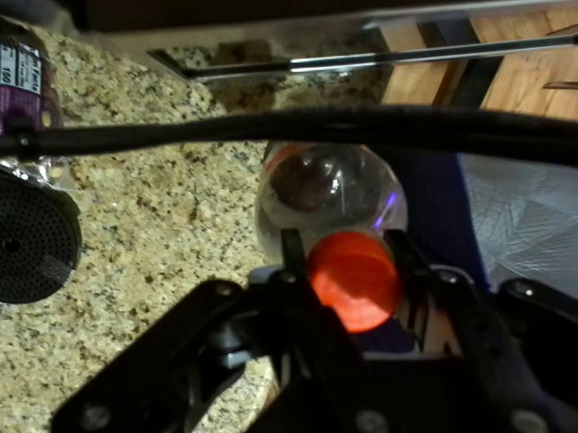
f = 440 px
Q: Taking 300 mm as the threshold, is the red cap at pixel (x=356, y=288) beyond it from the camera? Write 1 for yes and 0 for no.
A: 0
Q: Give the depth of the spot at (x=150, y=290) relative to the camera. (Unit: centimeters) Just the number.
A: 46.4
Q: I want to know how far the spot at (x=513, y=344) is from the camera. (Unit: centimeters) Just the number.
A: 9.5
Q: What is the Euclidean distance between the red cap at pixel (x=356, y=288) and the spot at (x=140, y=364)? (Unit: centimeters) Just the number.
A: 7.3
